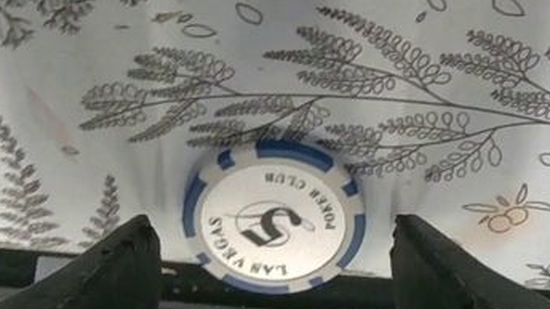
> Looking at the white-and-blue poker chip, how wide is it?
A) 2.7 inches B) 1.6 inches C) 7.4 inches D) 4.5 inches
B
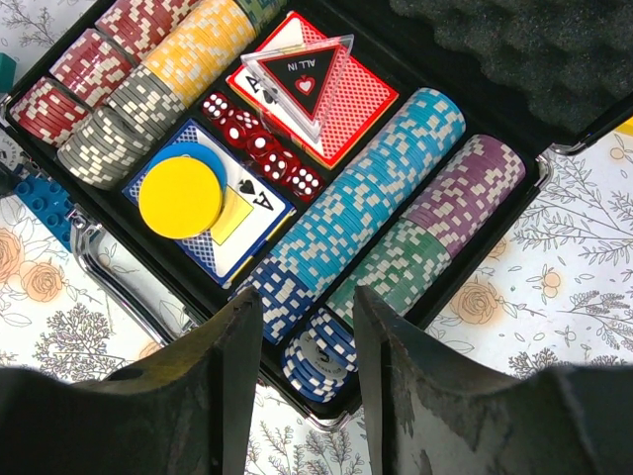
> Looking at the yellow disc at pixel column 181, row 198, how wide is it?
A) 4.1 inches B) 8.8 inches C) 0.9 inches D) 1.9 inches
D
